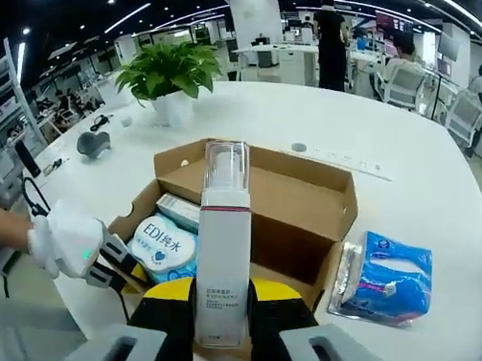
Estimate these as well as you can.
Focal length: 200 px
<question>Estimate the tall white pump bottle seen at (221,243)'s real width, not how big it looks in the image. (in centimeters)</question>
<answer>Something like 2.7 cm.</answer>
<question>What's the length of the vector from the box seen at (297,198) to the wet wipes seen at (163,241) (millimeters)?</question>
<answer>I get 199 mm.</answer>
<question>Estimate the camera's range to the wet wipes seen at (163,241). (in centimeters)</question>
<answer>Close to 26.7 cm.</answer>
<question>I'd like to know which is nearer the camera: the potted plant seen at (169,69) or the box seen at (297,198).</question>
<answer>Going with the box.</answer>
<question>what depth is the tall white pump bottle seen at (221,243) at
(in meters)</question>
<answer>Looks like 0.100 m.</answer>
